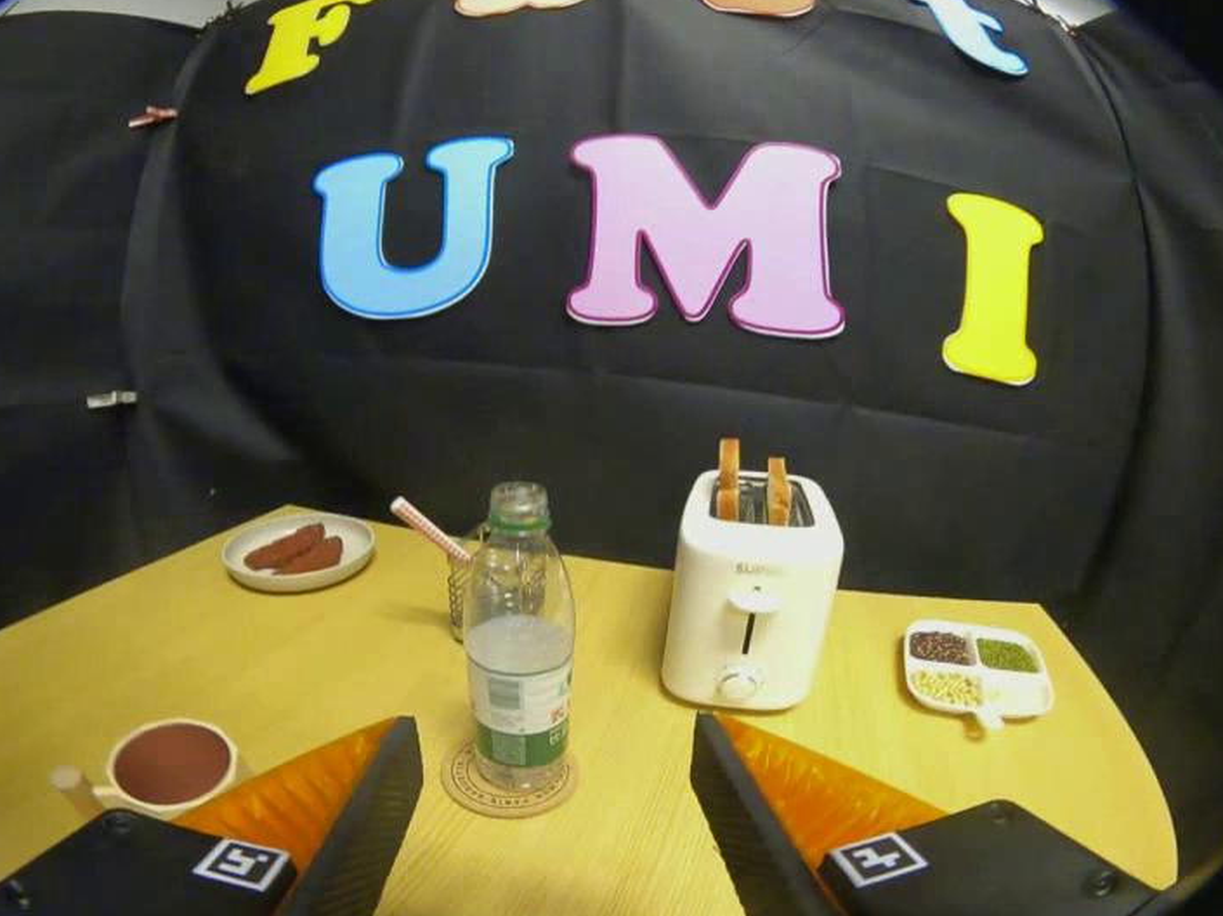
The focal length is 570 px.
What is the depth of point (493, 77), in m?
0.598
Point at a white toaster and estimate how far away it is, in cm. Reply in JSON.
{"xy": [758, 571], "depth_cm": 35.6}
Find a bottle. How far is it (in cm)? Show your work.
Position in the image: (519, 606)
Edges: (464, 637), (573, 637)
Size in pixels = 573 − 464 = 109 px
Actual size ≈ 5.3 cm
Depth = focal length × actual size ÷ size in pixels = 570 × 5.3 ÷ 109 = 27.7 cm
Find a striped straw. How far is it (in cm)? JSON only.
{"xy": [403, 510], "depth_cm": 43.4}
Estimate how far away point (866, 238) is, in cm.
54.6
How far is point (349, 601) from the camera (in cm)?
57.8
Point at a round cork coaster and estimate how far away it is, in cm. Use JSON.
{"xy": [465, 783], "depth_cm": 29.7}
